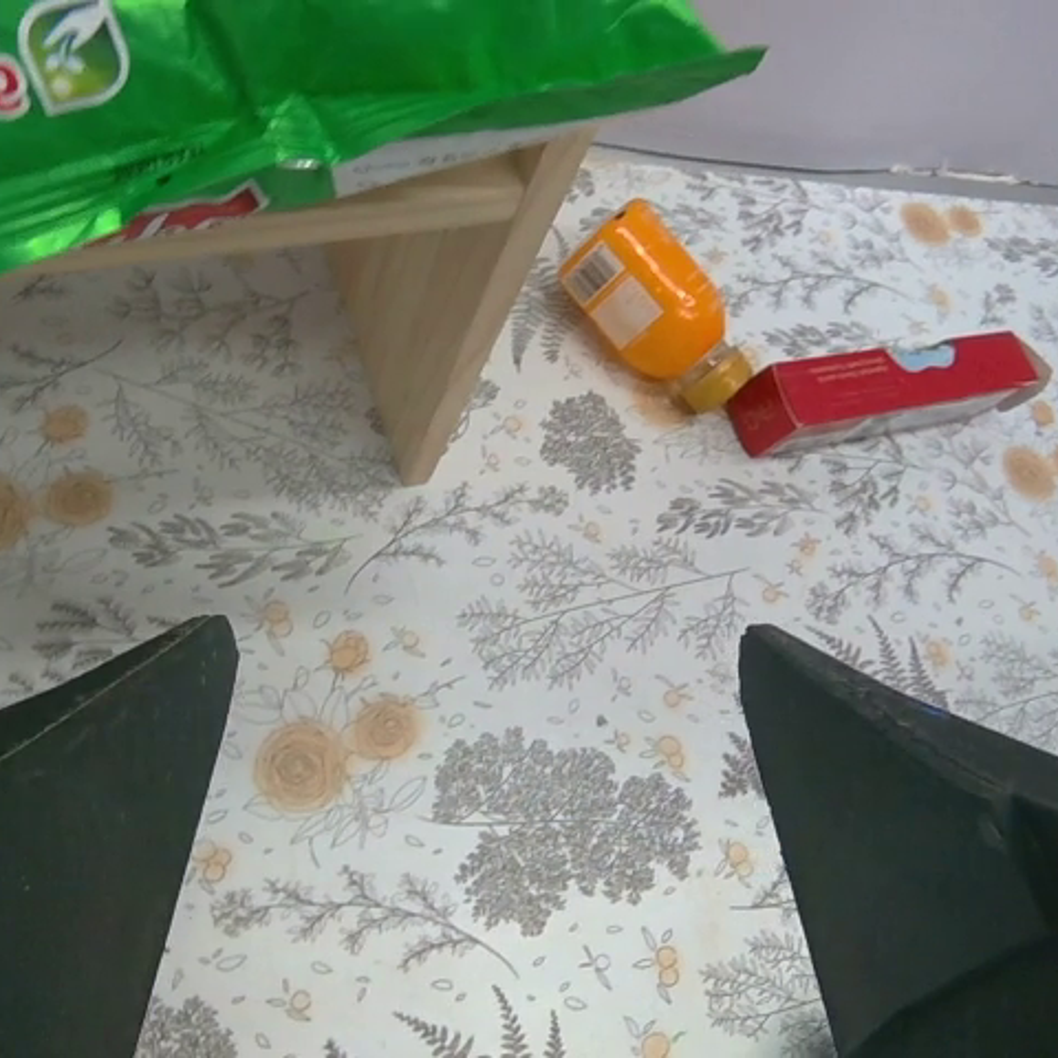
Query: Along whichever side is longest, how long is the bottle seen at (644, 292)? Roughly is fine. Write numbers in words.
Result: twelve centimetres
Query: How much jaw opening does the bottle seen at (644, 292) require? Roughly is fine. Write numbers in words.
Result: six centimetres
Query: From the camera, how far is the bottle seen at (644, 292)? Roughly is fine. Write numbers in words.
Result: forty-six centimetres
